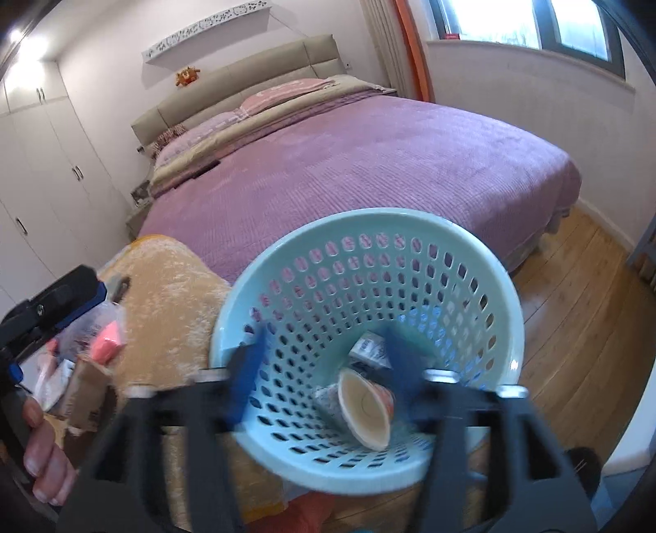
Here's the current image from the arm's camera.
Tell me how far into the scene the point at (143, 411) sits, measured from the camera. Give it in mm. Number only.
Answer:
51
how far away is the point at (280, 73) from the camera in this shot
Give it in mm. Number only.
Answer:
1626
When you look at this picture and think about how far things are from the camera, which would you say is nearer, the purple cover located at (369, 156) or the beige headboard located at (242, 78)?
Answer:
purple cover
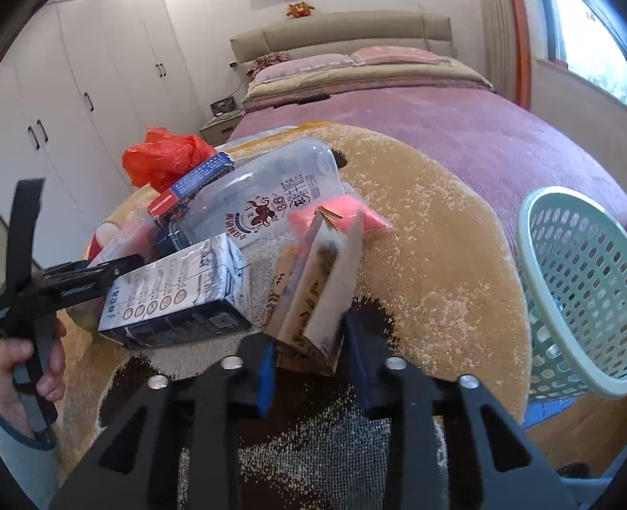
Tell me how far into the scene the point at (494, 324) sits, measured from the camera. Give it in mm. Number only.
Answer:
115
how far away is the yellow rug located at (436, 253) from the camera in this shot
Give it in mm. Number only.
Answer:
155
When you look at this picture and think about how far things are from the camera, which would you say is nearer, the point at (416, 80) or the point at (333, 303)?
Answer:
point at (333, 303)
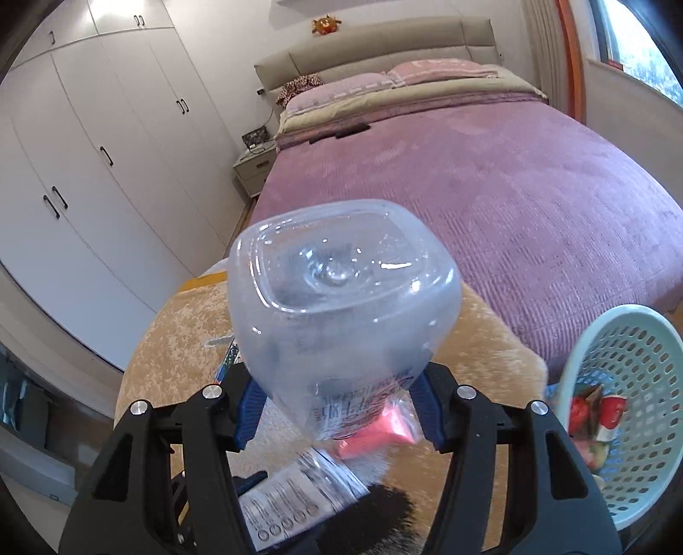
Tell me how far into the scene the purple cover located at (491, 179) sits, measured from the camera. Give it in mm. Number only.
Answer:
641
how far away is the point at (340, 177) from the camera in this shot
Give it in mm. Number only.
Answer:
894
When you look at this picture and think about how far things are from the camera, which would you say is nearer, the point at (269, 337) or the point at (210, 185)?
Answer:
point at (269, 337)
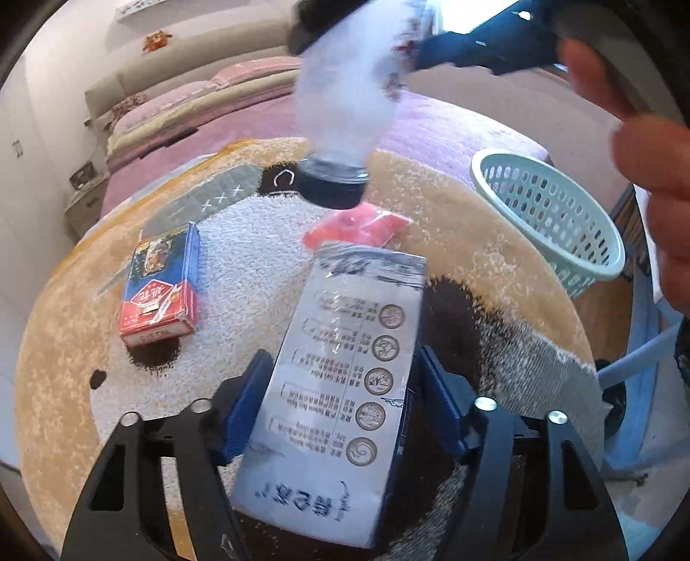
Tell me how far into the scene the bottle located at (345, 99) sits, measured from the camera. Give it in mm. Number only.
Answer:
88
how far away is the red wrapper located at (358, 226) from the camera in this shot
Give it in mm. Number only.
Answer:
163
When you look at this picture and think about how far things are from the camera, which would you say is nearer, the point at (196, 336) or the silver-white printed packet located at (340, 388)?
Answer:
silver-white printed packet located at (340, 388)
